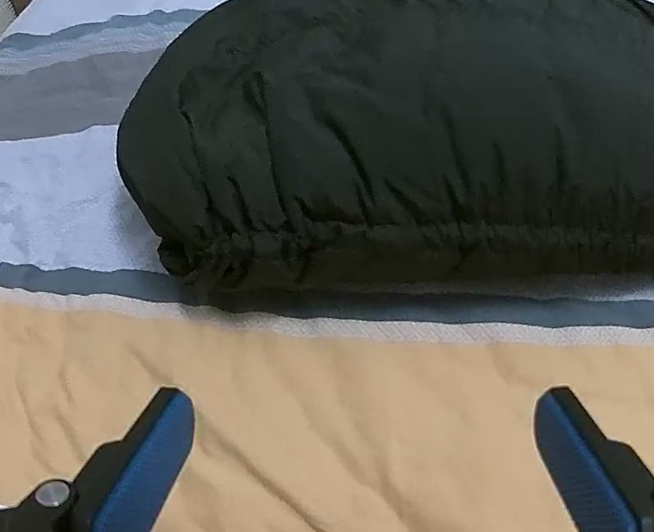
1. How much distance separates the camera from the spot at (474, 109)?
About 0.261 m.
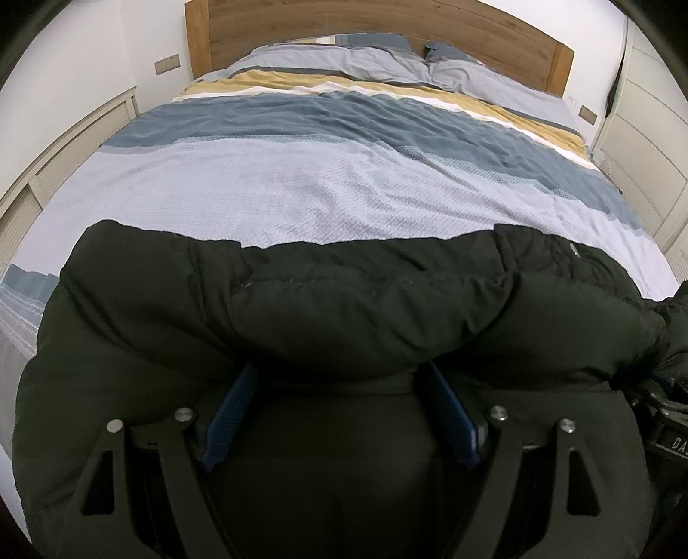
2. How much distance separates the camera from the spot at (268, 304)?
About 0.100 m.
